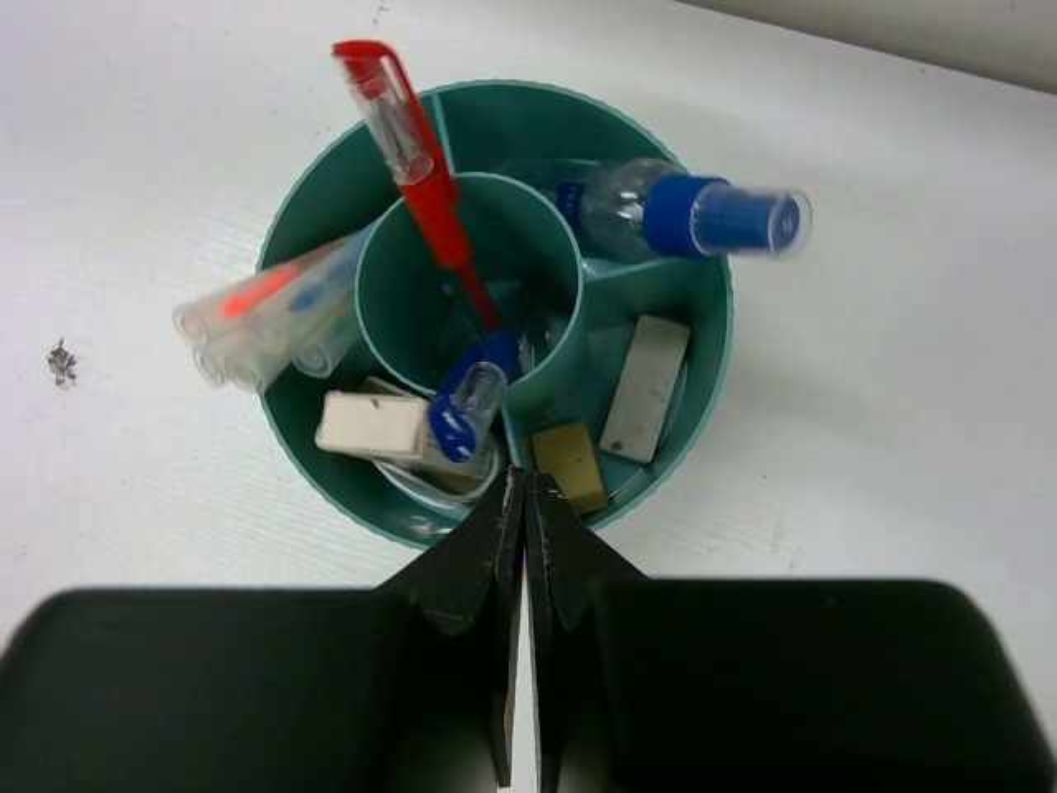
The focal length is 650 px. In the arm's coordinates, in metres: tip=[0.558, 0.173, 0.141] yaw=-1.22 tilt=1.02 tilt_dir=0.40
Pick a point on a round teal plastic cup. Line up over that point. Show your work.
Round teal plastic cup: at (492, 123)
Where the gripper would land: (522, 484)
Gap right in the image ≈ -0.016 m
Gap up in the image ≈ 0.125 m
Image right, in the arm's axes = (cos(yaw), sin(yaw)) = (cos(-1.22), sin(-1.22)) = (0.344, -0.939)
Image up, in the arm's axes = (-sin(yaw), cos(yaw)) = (0.939, 0.344)
Move = gap right × image right + gap up × image up = -0.016 × (0.344, -0.939) + 0.125 × (0.939, 0.344) = (0.112, 0.058) m
Goal = tip + move = (0.558, 0.173) + (0.112, 0.058) = (0.670, 0.231) m
Distance to move = √(0.112² + 0.058²) = 0.126 m
Lined up to begin with (within 0.02 m)? 0.126 ≥ 0.02, so no
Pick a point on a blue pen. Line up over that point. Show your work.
Blue pen: at (468, 400)
Where the gripper would land: (522, 484)
Gap right in the image ≈ -0.015 m
Gap up in the image ≈ 0.021 m
Image right, in the arm's axes = (cos(yaw), sin(yaw)) = (cos(-1.22), sin(-1.22)) = (0.344, -0.939)
Image up, in the arm's axes = (-sin(yaw), cos(yaw)) = (0.939, 0.344)
Move = gap right × image right + gap up × image up = -0.015 × (0.344, -0.939) + 0.021 × (0.939, 0.344) = (0.015, 0.021) m
Goal = tip + move = (0.558, 0.173) + (0.015, 0.021) = (0.573, 0.194) m
Distance to move = √(0.015² + 0.021²) = 0.026 m
Lined up to begin with (within 0.02 m)? 0.026 ≥ 0.02, so no
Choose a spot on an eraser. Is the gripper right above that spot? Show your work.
Eraser: at (564, 450)
Where the gripper would land: (522, 484)
Gap right in the image ≈ 0.008 m
Gap up in the image ≈ 0.011 m
Image right, in the arm's axes = (cos(yaw), sin(yaw)) = (cos(-1.22), sin(-1.22)) = (0.344, -0.939)
Image up, in the arm's axes = (-sin(yaw), cos(yaw)) = (0.939, 0.344)
Move = gap right × image right + gap up × image up = 0.008 × (0.344, -0.939) + 0.011 × (0.939, 0.344) = (0.013, -0.004) m
Goal = tip + move = (0.558, 0.173) + (0.013, -0.004) = (0.571, 0.169) m
Distance to move = √(0.013² + (-0.004)²) = 0.014 m
Lined up (within 0.02 m)? 0.014 < 0.02, so yes
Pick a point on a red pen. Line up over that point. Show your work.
Red pen: at (390, 106)
Where the gripper would land: (522, 484)
Gap right in the image ≈ -0.027 m
Gap up in the image ≈ 0.082 m
Image right, in the arm's axes = (cos(yaw), sin(yaw)) = (cos(-1.22), sin(-1.22)) = (0.344, -0.939)
Image up, in the arm's axes = (-sin(yaw), cos(yaw)) = (0.939, 0.344)
Move = gap right × image right + gap up × image up = -0.027 × (0.344, -0.939) + 0.082 × (0.939, 0.344) = (0.068, 0.054) m
Goal = tip + move = (0.558, 0.173) + (0.068, 0.054) = (0.626, 0.227) m
Distance to move = √(0.068² + 0.054²) = 0.087 m
Lined up to begin with (within 0.02 m)? 0.087 ≥ 0.02, so no
